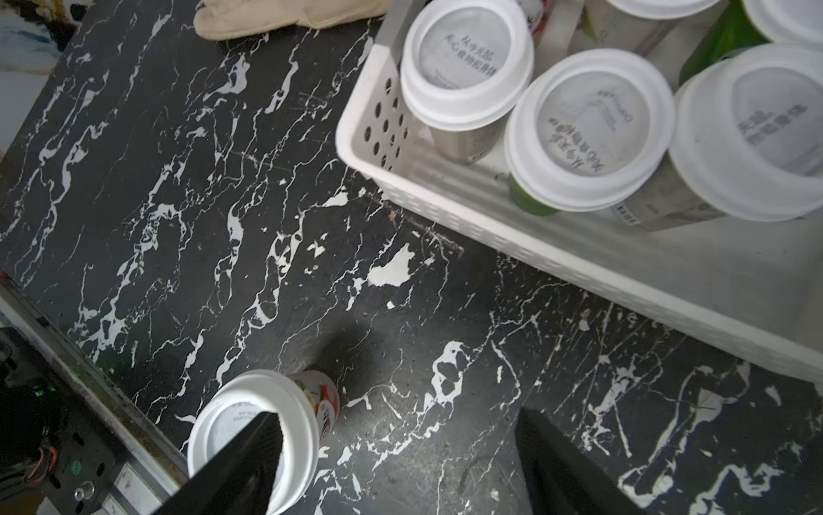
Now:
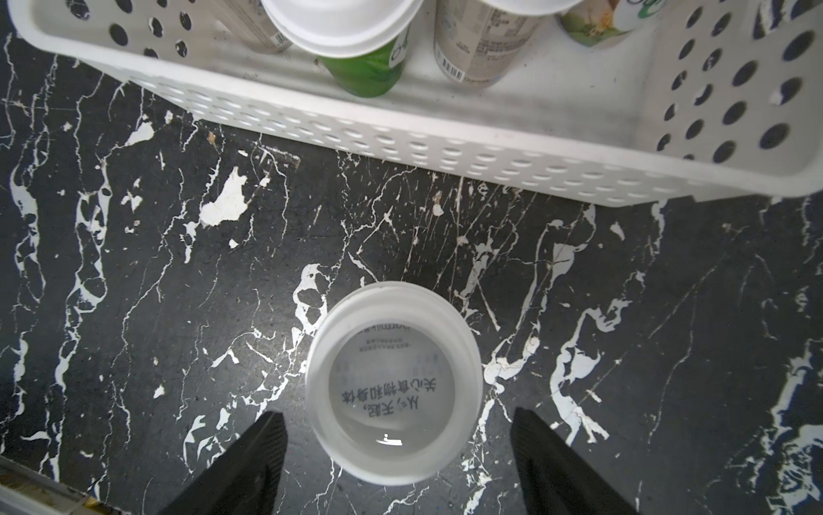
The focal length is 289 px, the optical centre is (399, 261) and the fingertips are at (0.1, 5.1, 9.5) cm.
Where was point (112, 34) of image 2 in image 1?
[374, 150]
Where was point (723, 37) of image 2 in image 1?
out of view
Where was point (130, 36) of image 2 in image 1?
[379, 149]
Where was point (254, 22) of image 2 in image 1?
[466, 148]
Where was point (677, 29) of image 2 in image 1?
out of view
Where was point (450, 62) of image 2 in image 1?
[628, 211]
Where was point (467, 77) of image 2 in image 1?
[640, 224]
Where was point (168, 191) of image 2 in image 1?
[347, 249]
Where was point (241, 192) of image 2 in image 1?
[407, 265]
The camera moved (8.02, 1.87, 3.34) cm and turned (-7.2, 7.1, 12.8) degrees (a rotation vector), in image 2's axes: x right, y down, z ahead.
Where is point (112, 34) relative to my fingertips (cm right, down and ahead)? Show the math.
Match in image 1: (374, 150)
Lens distortion: small
Without the rotation = (374, 150) rotated by (7.2, -7.1, -12.8) degrees = (304, 116)
Disparity in x = 304 - 112 = 192 px
Pixels from centre = 304 - 399 = -95 px
Depth = (focal length * move right - pixels from centre * move ahead) / disparity = (289 * 8.02 - (-95) * 3.34) / 192 = (2317.78 - (-317.3)) / 192 = 2635.08 / 192 = 13.7 cm
Right of the camera ~ -13.6 cm
Down from the camera ~ -10.0 cm
From the fingertips = (right, down, depth) - fingertips = (-13.6, -10.0, 13.7) - (0.1, 5.1, 9.5) = (-13.7, -15.1, 4.2) cm
Between the fingers? no
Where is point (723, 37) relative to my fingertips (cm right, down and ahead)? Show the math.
Match in image 1: out of view, so can't triangulate
Estimated depth ~ 13.0 cm
Right of the camera ~ 14.6 cm
Down from the camera ~ -9.4 cm
From the fingertips = (right, down, depth) - fingertips = (14.6, -9.4, 13.0) - (0.1, 5.1, 9.5) = (14.5, -14.5, 3.5) cm
Between the fingers? no
